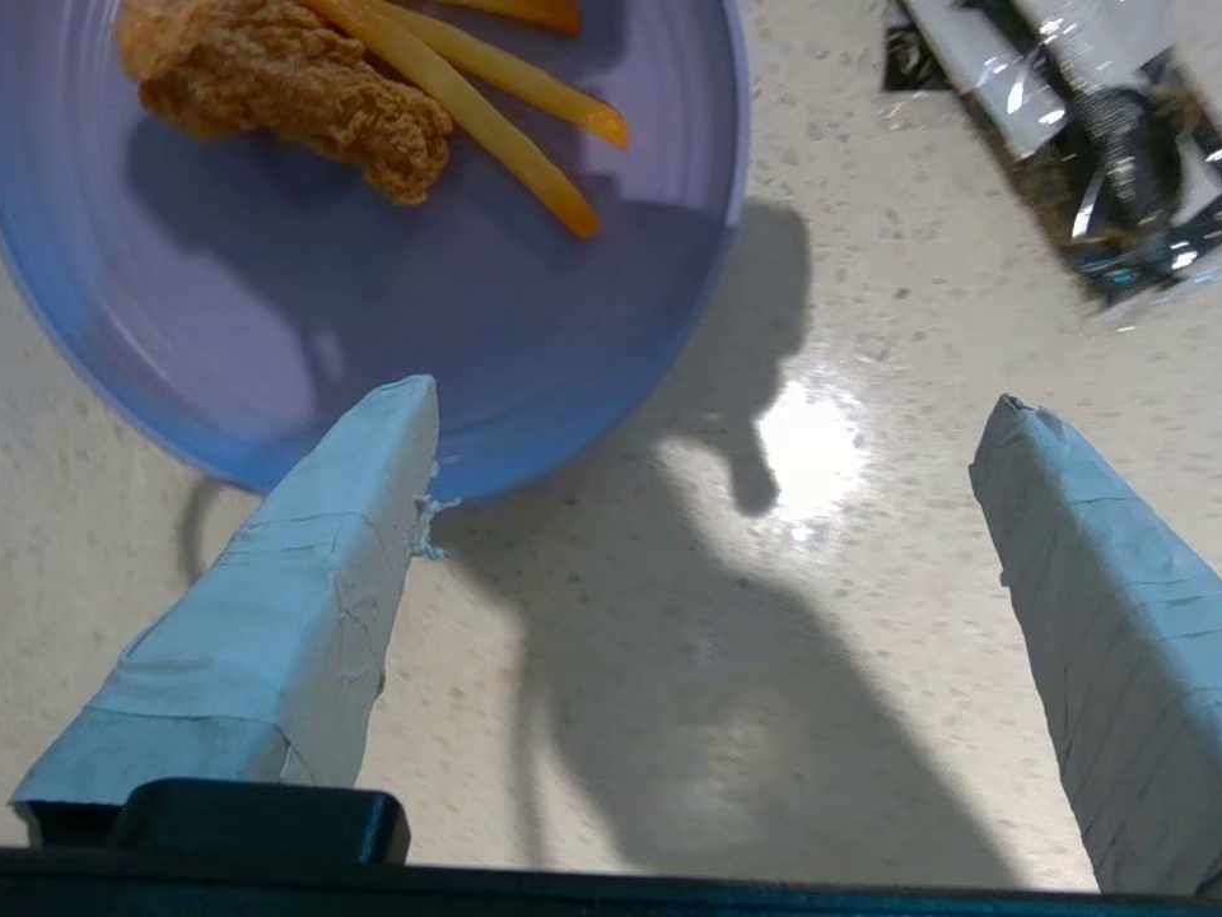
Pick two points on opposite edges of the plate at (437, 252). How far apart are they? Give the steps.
Physical size: about 18.8 cm
Edge pixels: (3, 252), (728, 252)
Size in the image = 728 - 3 = 725 px
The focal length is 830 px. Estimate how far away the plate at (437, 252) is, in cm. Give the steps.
Distance = focal length * physical size / size in the image = 830 * 18.8 / 725 = 21.5 cm
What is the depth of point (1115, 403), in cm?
23.5
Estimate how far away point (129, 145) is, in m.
0.220
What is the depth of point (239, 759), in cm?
6.6
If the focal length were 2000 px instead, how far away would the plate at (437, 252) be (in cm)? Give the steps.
Distance = focal length * physical size / size in the image = 2000 * 18.8 / 725 = 51.9 cm
